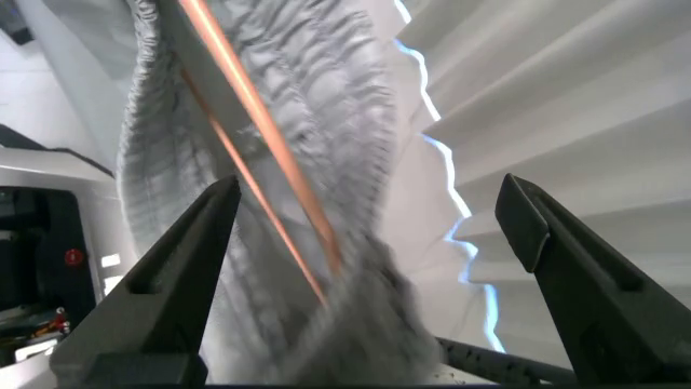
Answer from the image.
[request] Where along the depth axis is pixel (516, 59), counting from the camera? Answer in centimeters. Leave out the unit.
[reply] 105.7
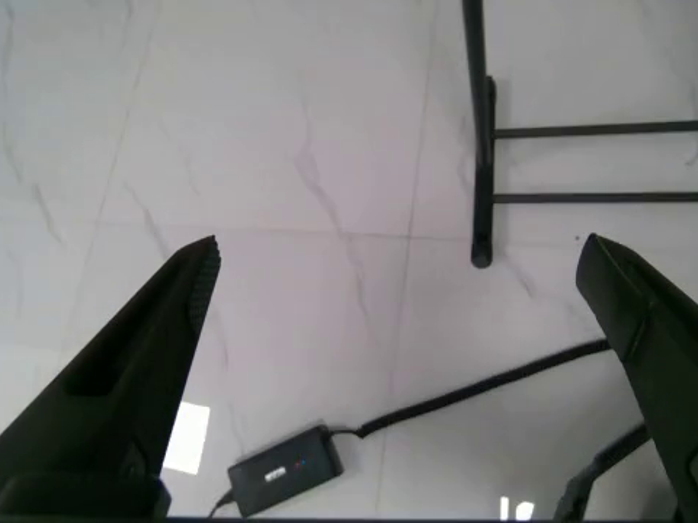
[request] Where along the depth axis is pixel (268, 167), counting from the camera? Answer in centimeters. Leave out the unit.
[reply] 111.4
